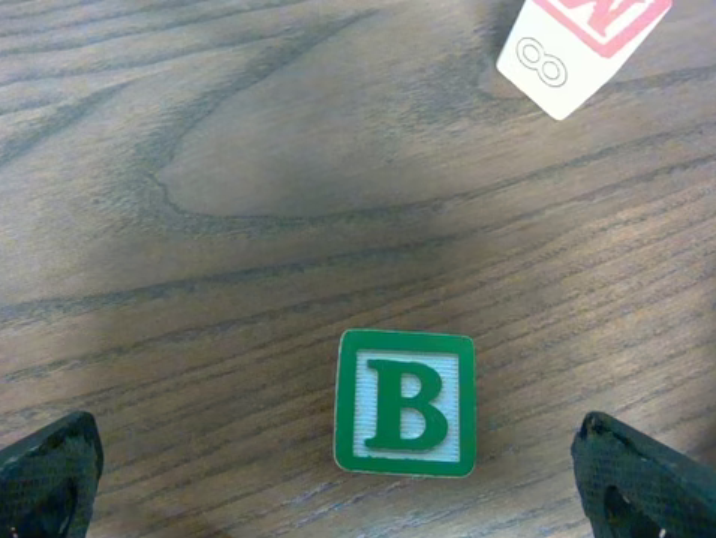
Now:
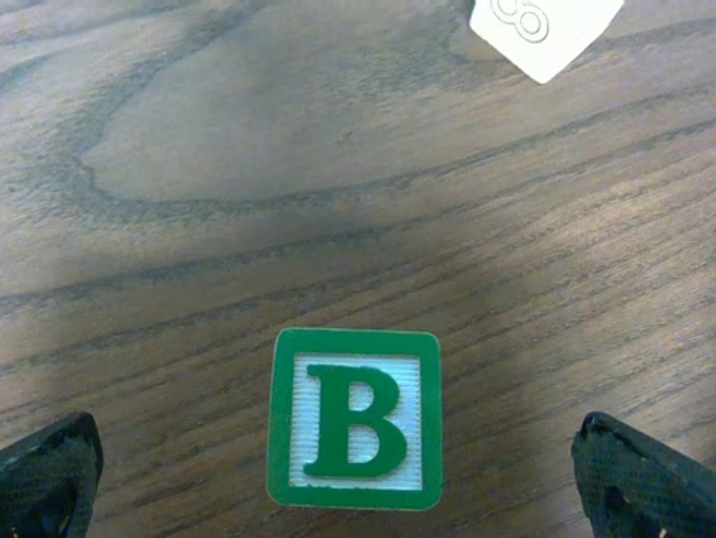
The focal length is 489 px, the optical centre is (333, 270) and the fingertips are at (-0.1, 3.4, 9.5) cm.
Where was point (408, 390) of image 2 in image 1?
[448, 381]
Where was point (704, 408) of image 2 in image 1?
[690, 406]
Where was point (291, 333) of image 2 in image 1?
[353, 333]
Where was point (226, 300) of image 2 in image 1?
[284, 303]
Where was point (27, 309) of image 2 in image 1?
[112, 306]
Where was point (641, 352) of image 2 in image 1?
[638, 357]
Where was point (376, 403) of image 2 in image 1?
[422, 392]
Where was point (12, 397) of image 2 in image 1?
[102, 381]
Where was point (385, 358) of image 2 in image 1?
[430, 356]
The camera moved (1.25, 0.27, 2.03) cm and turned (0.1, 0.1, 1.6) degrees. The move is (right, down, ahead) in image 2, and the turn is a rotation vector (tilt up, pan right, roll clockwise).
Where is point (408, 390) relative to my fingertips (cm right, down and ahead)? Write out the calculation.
In image 1: (448, 381)
Lens distortion: small
Without the rotation = (448, 381) rotated by (-0.1, -0.1, -1.6) degrees = (450, 379)
Disparity in x = 450 - 408 = 42 px
Pixels from centre = 450 - 333 = 117 px
Depth = (focal length × move right - pixels from centre × move ahead) / disparity = (489 × 1.25 - 117 × 2.03) / 42 = (611.25 - 237.51) / 42 = 373.74 / 42 = 8.9 cm
Right of the camera = (x - centre x) × depth / focal length = (408 - 333) × 8.9 / 489 = 1.4 cm
Down from the camera = (y - centre y) × depth / focal length = (390 - 270) × 8.9 / 489 = 2.2 cm
From the fingertips = (right, down, depth) - fingertips = (1.4, 2.2, 8.9) - (-0.1, 3.4, 9.5) = (1.5, -1.2, -0.6) cm
Between the fingers? maybe
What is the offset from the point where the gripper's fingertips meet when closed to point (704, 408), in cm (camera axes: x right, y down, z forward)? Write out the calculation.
In image 1: (690, 406)
Lens distortion: small
Without the rotation = (690, 406) rotated by (-0.1, -0.1, -1.6) degrees = (693, 397)
Disparity in x = 693 - 704 = -11 px
Pixels from centre = 693 - 333 = 360 px
Depth = (focal length × move right - pixels from centre × move ahead) / disparity = (489 × 1.25 - 360 × 2.03) / (-11) = (611.25 - 730.8) / (-11) = -119.55 / (-11) = 10.9 cm
Right of the camera = (x - centre x) × depth / focal length = (704 - 333) × 10.9 / 489 = 8.3 cm
Down from the camera = (y - centre y) × depth / focal length = (408 - 270) × 10.9 / 489 = 3.1 cm
From the fingertips = (right, down, depth) - fingertips = (8.3, 3.1, 10.9) - (-0.1, 3.4, 9.5) = (8.4, -0.3, 1.4) cm
Between the fingers? no
